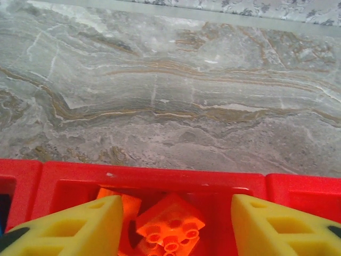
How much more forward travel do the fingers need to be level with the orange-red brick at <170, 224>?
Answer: Approximately 0.7 cm
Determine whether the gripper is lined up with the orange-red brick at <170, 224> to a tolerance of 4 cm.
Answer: Yep
